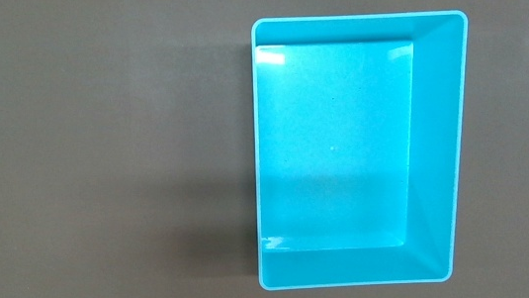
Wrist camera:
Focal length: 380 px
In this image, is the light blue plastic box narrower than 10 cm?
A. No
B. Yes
A. No

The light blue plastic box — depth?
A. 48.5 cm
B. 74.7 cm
A. 48.5 cm

